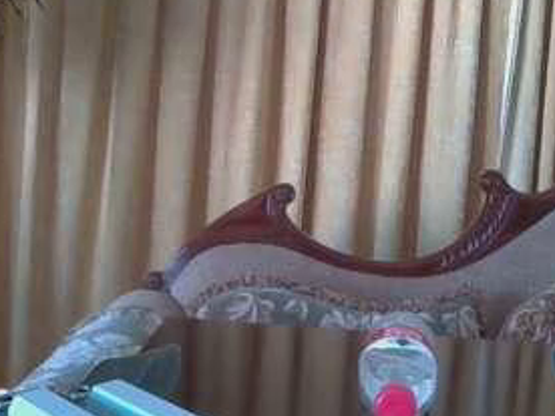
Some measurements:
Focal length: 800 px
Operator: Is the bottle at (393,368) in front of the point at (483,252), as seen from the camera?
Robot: Yes
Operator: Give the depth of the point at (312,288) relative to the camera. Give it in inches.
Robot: 75.7 inches
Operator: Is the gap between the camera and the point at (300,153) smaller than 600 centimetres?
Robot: Yes
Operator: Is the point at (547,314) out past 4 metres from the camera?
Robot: No
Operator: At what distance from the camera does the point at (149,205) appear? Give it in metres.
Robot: 2.693 metres
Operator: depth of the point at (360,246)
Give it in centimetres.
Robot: 263.9 centimetres
